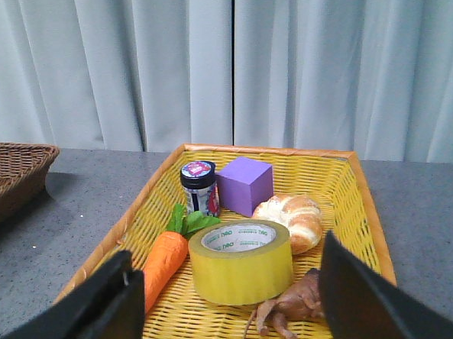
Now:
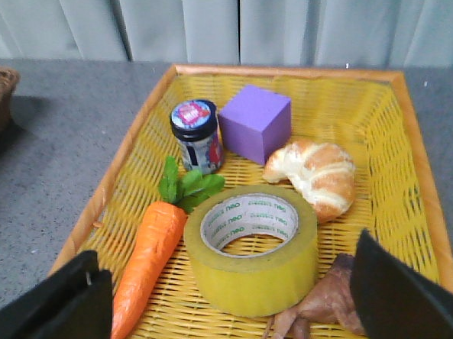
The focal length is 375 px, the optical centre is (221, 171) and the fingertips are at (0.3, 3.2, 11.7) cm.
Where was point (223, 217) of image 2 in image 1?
[218, 242]
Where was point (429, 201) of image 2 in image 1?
[374, 225]
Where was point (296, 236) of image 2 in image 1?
[274, 240]
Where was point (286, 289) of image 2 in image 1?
[266, 280]
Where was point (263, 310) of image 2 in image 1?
[249, 298]
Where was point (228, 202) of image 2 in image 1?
[222, 229]
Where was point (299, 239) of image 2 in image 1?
[276, 241]
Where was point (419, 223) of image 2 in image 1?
[368, 241]
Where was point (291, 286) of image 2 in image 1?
[270, 278]
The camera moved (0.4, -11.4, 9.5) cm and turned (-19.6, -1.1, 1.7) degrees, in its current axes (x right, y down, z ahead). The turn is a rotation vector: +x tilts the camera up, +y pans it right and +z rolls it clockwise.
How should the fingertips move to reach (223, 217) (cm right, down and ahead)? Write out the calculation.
Match in image 1: (218, 242)
Lens distortion: small
Without the rotation = (218, 242) rotated by (19.6, 1.1, -1.7) degrees = (225, 112)
Shift in y = 112 - 217 = -105 px
Pixels from centre = 112 - 171 = -59 px
Depth = (focal length * move down - pixels from centre * move ahead) / shift = (375 * (-11.4) - (-59) * 9.5) / (-105) = (-4275 - (-560.5)) / (-105) = -3714.5 / (-105) = 35.4 cm
Right of the camera = (x - centre x) * depth / focal length = (223 - 221) * 35.4 / 375 = 0.2 cm
Down from the camera = (y - centre y) * depth / focal length = (217 - 171) * 35.4 / 375 = 4.3 cm
Offset = (right, down, depth) - fingertips = (0.2, 4.3, 35.4) - (0.3, 3.2, 11.7) = (-0.1, 1.1, 23.7) cm
Is that point where the fingertips would close? no
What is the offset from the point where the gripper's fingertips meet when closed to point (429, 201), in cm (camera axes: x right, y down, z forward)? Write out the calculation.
Match in image 1: (374, 225)
Lens distortion: small
Without the rotation = (374, 225) rotated by (19.6, 1.1, -1.7) degrees = (384, 90)
Shift in y = 90 - 201 = -111 px
Pixels from centre = 90 - 171 = -81 px
Depth = (focal length * move down - pixels from centre * move ahead) / shift = (375 * (-11.4) - (-81) * 9.5) / (-111) = (-4275 - (-769.5)) / (-111) = -3505.5 / (-111) = 31.6 cm
Right of the camera ≈ 17.3 cm
Down from the camera ≈ 2.5 cm
Offset = (right, down, depth) - fingertips = (17.3, 2.5, 31.6) - (0.3, 3.2, 11.7) = (17.0, -0.7, 19.9) cm
Is that point where the fingertips would close? no
